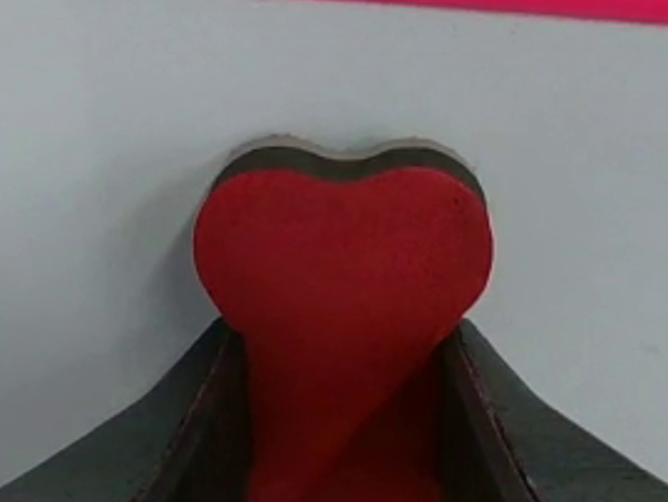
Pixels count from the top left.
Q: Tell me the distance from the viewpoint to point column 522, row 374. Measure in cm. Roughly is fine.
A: approximately 16 centimeters
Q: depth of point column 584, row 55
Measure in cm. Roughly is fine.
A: approximately 14 centimeters
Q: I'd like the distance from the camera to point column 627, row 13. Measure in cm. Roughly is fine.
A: approximately 14 centimeters
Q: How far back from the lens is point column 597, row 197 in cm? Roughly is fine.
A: approximately 15 centimeters
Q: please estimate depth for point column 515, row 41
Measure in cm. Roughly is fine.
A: approximately 14 centimeters
